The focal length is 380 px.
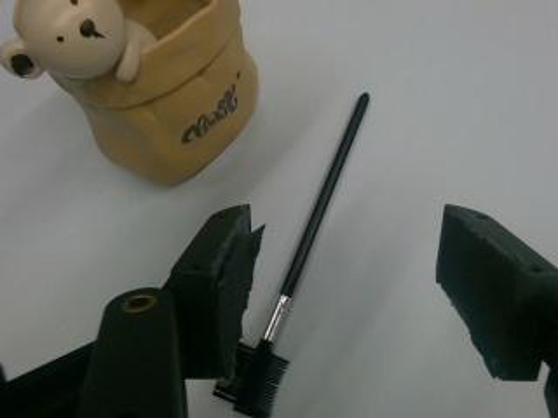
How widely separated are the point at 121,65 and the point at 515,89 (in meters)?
0.197

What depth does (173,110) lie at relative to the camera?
0.502 feet

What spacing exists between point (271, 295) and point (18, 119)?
172mm

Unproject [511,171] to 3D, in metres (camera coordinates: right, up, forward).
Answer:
(0.119, 0.019, 0.182)

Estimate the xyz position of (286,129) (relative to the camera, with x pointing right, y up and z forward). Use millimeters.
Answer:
(5, 42, 203)

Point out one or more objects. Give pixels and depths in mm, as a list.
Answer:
- tan ceramic sack-shaped cup [173, 96]: 148 mm

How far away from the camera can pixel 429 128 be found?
0.640 feet

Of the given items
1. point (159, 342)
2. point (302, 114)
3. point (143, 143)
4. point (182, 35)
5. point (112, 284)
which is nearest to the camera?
point (159, 342)

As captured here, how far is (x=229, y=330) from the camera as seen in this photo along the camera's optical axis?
7.9cm

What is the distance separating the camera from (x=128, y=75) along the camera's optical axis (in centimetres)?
12.6

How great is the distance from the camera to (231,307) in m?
0.081

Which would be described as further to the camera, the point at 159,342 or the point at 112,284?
the point at 112,284

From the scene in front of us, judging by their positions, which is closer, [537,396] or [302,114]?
[537,396]

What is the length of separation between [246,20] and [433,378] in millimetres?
220

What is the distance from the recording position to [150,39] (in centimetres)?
13.2

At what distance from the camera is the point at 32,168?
0.210m

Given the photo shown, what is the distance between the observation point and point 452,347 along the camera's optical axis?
0.158 m

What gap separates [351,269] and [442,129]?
9.0cm
